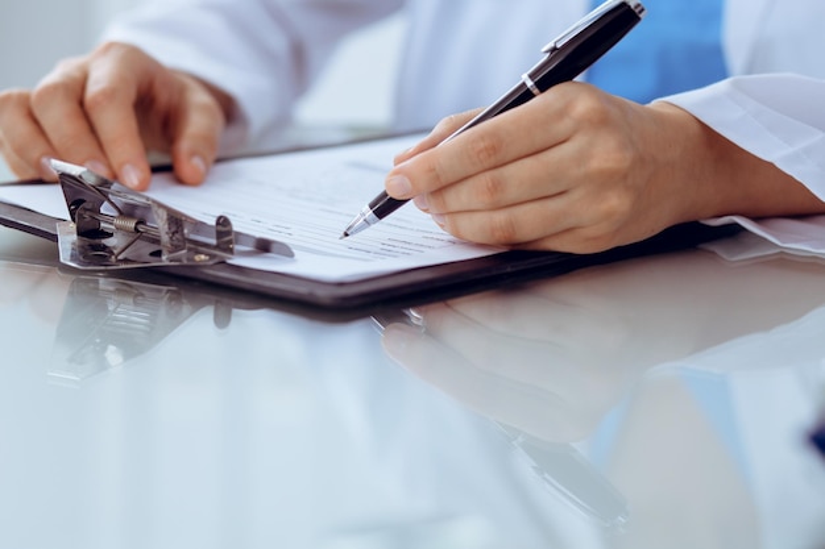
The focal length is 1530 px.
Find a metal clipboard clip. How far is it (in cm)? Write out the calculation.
Pixel: (141, 229)
Opposite edges: (70, 213), (291, 256)
Size in pixels = sqrt((291 - 70)^2 + (256 - 213)^2) = 225 px
Real size ≈ 8.5 cm
Depth = focal length * real size / size in pixels = 1530 * 8.5 / 225 = 57.8 cm
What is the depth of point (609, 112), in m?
0.589
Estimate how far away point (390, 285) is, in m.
0.533
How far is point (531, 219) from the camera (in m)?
0.579
